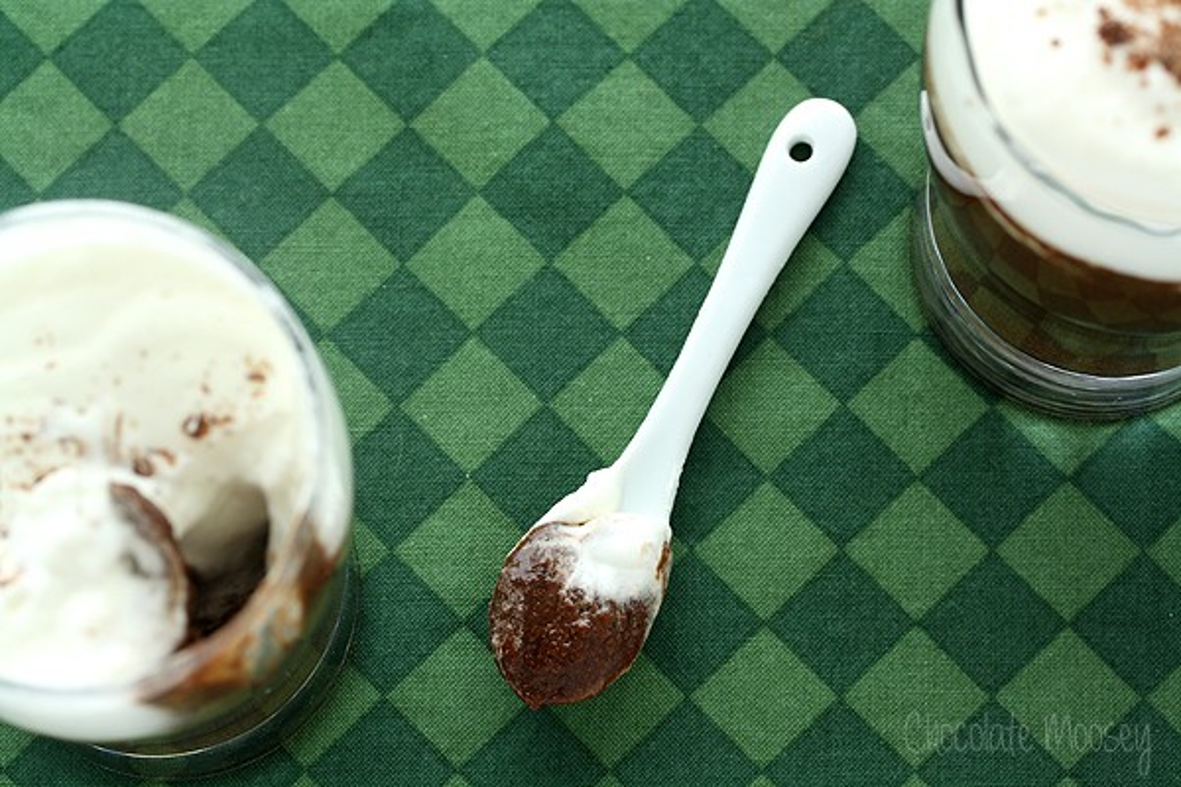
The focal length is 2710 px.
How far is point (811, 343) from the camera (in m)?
0.528
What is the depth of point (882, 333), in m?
0.529
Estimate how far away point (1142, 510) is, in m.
0.524
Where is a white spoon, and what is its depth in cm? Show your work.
Position in the image: (630, 500)
Edge pixels: (530, 701), (837, 105)
Apparent span = sqrt((837 - 530)^2 + (701 - 105)^2) = 670 px
Actual span ≈ 12.7 cm
Distance from the camera = focal length * actual span / apparent span = 2710 * 12.7 / 670 = 51.4 cm
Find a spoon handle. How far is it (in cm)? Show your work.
Position in the image: (737, 292)
Edge pixels: (630, 508), (831, 103)
Apparent span = sqrt((831 - 630)^2 + (508 - 103)^2) = 452 px
Actual span ≈ 8.8 cm
Distance from the camera = focal length * actual span / apparent span = 2710 * 8.8 / 452 = 52.8 cm
